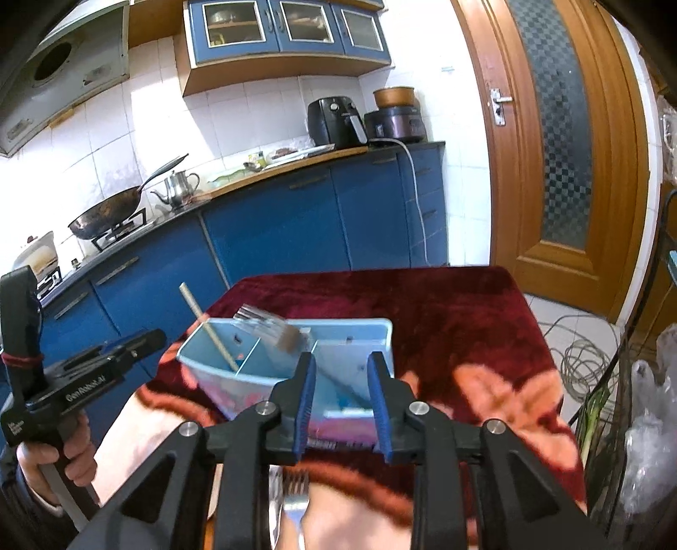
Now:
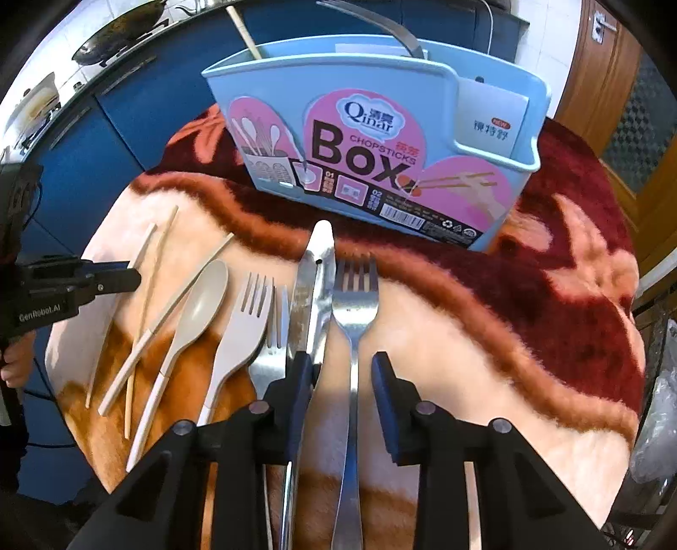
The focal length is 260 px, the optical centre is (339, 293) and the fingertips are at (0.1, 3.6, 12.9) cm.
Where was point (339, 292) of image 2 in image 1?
[286, 495]
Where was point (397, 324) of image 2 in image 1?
[324, 509]
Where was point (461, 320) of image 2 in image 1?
[367, 500]
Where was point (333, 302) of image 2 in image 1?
[282, 501]
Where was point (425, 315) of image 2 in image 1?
[342, 501]
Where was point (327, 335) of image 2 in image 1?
[282, 519]
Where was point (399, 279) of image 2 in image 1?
[324, 482]
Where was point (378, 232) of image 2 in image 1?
[310, 453]
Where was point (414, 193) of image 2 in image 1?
[319, 434]
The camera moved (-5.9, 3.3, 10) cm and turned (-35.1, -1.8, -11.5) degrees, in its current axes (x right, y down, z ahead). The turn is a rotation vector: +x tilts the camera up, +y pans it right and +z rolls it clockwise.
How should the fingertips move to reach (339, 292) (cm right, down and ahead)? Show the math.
In image 1: (286, 495)
Lens distortion: too large to triangulate
Depth by eye ~ 13.5 cm
Right of the camera = (x - centre x) * depth / focal length = (339 - 339) * 13.5 / 260 = 0.0 cm
Down from the camera = (y - centre y) * depth / focal length = (292 - 293) * 13.5 / 260 = -0.1 cm
Offset = (right, down, depth) - fingertips = (0.0, -0.1, 13.5) - (0.1, 3.6, 12.9) = (-0.1, -3.7, 0.6) cm
Would closing now pinch that exact spot? no
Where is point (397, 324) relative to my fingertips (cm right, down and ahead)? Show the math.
In image 1: (324, 509)
Lens distortion: too large to triangulate
Depth by eye ~ 13.1 cm
Right of the camera = (x - centre x) * depth / focal length = (397 - 339) * 13.1 / 260 = 2.9 cm
Down from the camera = (y - centre y) * depth / focal length = (324 - 293) * 13.1 / 260 = 1.6 cm
Offset = (right, down, depth) - fingertips = (2.9, 1.6, 13.1) - (0.1, 3.6, 12.9) = (2.8, -2.0, 0.2) cm
Would closing now pinch that exact spot? no
